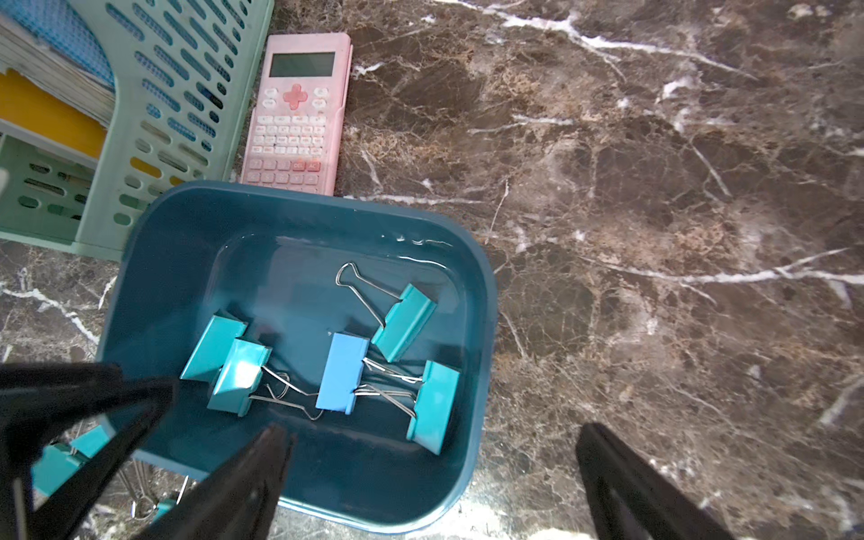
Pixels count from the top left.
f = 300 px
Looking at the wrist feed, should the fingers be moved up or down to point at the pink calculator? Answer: Up.
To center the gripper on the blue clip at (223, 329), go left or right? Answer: Left.
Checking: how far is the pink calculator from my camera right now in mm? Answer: 254 mm.
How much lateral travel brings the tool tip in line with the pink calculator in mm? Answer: 114 mm to the left.
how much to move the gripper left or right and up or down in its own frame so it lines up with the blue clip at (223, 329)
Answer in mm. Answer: 163 mm to the left; 57 mm down.
